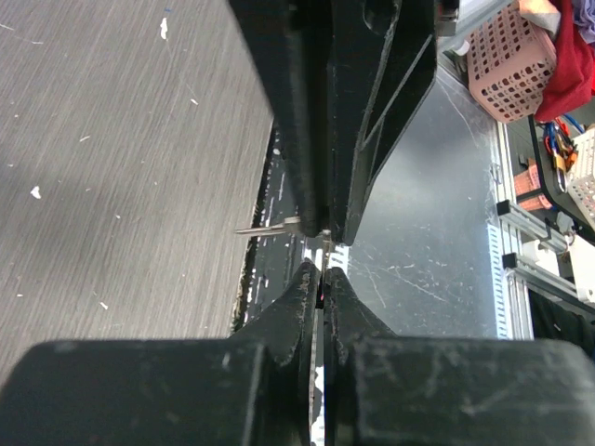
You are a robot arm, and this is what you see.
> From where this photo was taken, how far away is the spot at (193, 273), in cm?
39.0
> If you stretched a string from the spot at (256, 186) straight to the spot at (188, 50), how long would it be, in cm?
17.3
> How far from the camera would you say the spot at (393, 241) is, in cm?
56.8
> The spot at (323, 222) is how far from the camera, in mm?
150
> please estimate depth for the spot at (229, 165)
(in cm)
45.0
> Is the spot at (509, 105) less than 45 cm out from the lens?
no
